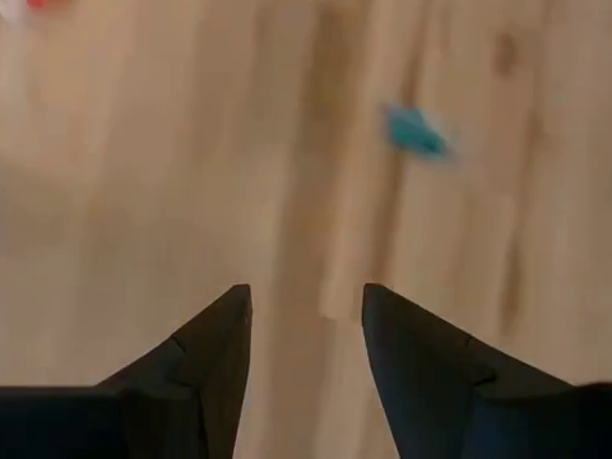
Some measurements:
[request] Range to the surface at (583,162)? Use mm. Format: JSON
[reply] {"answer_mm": 337}
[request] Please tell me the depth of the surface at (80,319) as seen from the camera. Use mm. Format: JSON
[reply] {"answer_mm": 273}
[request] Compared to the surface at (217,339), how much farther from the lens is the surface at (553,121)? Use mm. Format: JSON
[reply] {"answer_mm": 264}
